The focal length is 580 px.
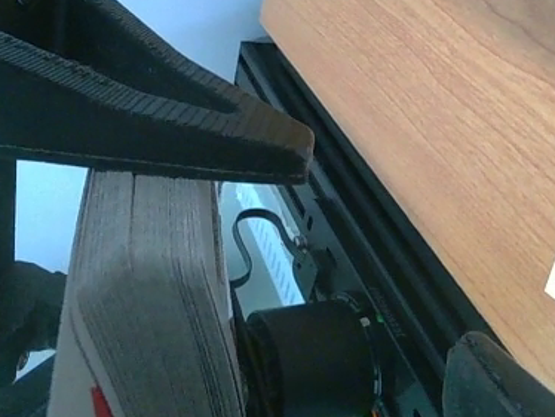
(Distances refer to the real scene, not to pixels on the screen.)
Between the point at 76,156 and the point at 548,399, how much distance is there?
0.072 metres

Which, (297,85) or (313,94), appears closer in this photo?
(313,94)

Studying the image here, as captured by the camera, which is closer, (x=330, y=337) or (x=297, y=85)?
(x=330, y=337)

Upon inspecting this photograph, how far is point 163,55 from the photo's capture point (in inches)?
4.39

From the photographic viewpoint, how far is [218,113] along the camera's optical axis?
0.325 feet

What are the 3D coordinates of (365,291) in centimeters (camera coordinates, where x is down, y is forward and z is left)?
(4.4, 31.5, -4.7)

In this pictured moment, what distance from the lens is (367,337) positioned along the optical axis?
0.995 ft

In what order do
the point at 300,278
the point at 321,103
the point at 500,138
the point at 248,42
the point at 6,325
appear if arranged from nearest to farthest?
the point at 6,325 < the point at 500,138 < the point at 321,103 < the point at 300,278 < the point at 248,42

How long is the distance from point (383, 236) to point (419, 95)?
3.17 inches

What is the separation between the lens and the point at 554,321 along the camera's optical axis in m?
0.204

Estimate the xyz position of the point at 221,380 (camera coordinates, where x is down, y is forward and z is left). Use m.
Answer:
(0.023, 0.079, 0.007)

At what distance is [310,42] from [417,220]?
152 millimetres

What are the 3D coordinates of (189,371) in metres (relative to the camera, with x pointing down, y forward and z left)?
(0.021, 0.077, 0.011)

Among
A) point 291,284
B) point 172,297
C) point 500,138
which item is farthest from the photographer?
point 291,284

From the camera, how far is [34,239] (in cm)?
57.2

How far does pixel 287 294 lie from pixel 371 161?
148mm

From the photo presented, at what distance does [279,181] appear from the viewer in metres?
0.099

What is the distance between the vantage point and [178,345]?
0.076 meters

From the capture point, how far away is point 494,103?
0.221 meters

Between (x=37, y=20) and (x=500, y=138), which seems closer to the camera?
(x=37, y=20)

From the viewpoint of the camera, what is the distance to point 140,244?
0.077m

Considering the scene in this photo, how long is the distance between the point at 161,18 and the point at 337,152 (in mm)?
223

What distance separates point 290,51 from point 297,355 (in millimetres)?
210
